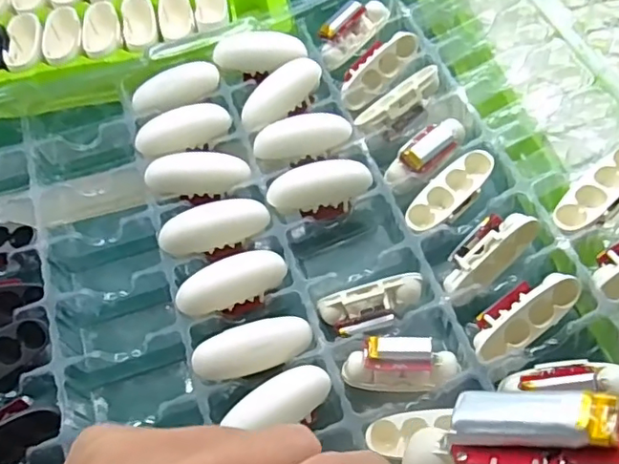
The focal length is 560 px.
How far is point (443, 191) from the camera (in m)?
0.337
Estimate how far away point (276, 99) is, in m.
0.386
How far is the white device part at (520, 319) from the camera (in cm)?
30.2
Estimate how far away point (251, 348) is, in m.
0.302
